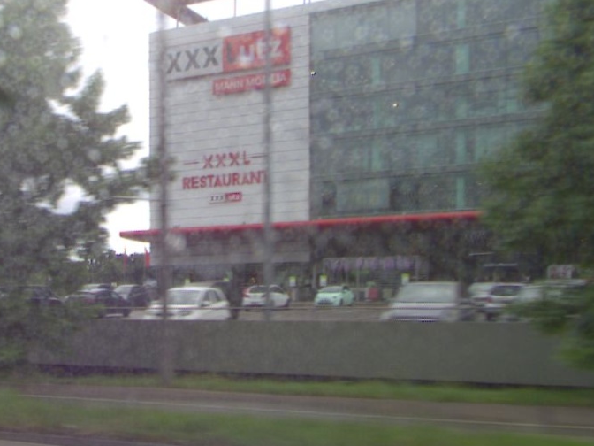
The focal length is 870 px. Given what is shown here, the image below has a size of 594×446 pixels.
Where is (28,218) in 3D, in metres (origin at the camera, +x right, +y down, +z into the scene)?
(-6.16, -0.17, 19.43)

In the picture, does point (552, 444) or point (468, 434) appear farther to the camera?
point (468, 434)

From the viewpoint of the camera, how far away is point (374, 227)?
7074 centimetres

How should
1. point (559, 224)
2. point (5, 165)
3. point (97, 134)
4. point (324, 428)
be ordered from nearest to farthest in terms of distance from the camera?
point (324, 428) < point (559, 224) < point (5, 165) < point (97, 134)

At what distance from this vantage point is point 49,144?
62.1ft

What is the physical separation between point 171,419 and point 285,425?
4.70ft

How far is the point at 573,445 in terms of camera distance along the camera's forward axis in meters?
9.10

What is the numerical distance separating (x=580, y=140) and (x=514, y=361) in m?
7.57

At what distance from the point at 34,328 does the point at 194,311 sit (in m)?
6.99

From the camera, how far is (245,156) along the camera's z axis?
79.6m

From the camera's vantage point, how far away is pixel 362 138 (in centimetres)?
7678

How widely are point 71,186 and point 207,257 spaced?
59.0 meters

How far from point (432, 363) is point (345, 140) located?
57697 millimetres

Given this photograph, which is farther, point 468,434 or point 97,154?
point 97,154

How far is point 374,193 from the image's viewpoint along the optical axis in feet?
250

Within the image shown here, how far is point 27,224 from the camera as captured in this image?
1955 centimetres

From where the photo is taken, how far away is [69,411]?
10.8 meters

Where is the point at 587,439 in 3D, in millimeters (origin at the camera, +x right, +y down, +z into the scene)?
(3074, 2282, 10177)

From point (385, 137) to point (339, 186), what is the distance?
5.26 meters

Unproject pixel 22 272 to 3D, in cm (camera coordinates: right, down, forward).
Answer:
(-582, 97, 1789)

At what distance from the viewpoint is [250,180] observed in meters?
79.4

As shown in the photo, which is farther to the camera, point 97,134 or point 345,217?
point 345,217

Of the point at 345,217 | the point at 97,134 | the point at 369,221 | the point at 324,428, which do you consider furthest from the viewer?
the point at 345,217
